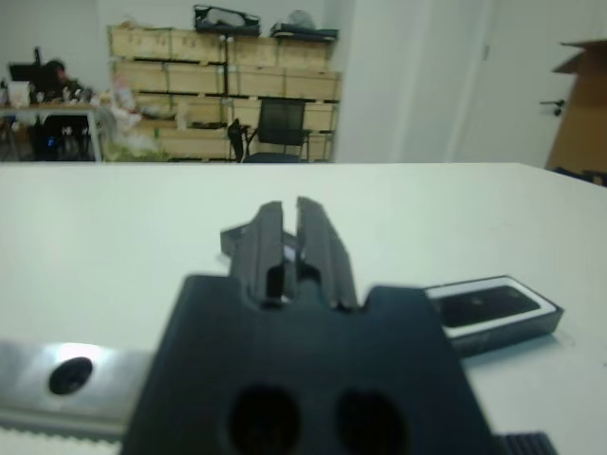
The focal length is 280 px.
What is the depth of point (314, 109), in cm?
263.0
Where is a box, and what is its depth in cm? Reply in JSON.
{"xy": [491, 313], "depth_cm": 18.6}
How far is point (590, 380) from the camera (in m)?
0.165
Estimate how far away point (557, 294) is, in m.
0.249
